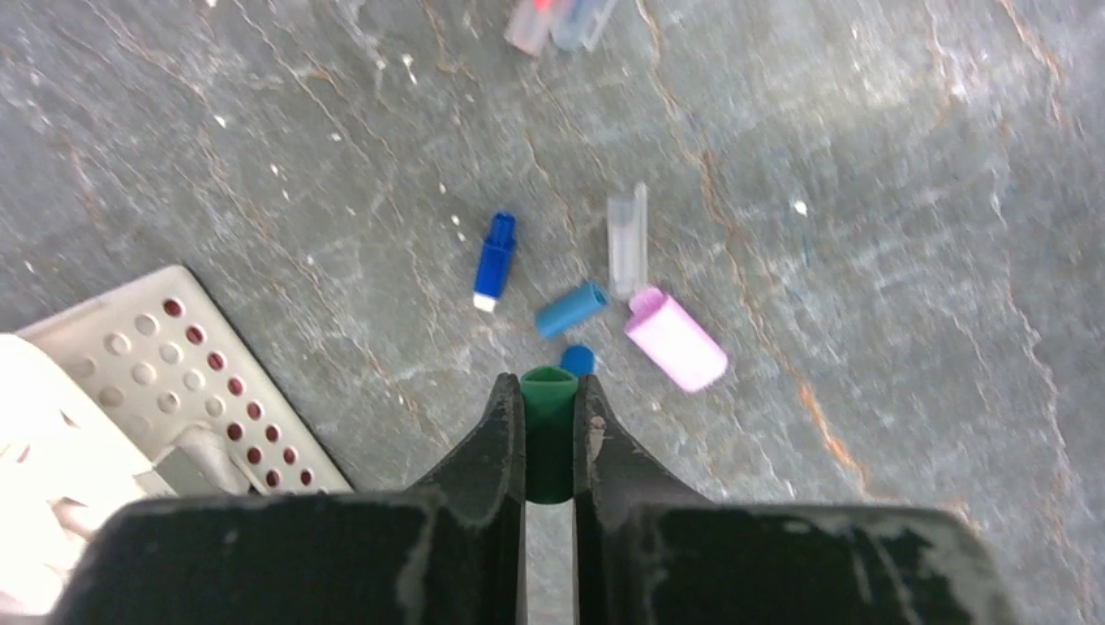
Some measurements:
Looking at the pink cap near (665, 332), how wide is it? Answer in centimetres. Number only. 2
How long is the pink cap near (665, 332) at its longest point? Answer in centimetres. Number only. 5
How far does the camera sit from the pink cap near (665, 332)? Answer in centimetres. Number only. 22
Please tell me the depth of the blue pen cap near (581, 302) as seen from the camera. Answer in centimetres. Number only. 23
